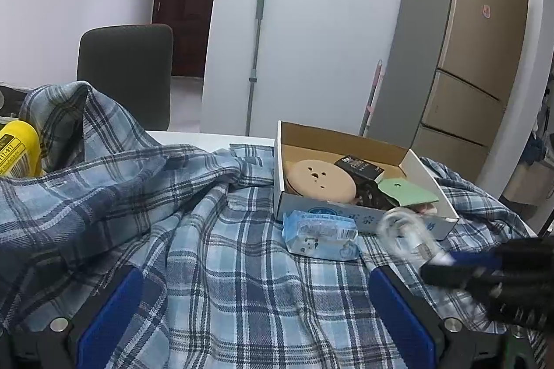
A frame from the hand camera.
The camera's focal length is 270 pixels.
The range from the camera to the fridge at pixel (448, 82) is 84 cm.
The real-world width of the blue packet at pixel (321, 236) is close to 4 cm.
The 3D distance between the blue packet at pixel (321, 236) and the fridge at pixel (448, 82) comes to 106 cm.
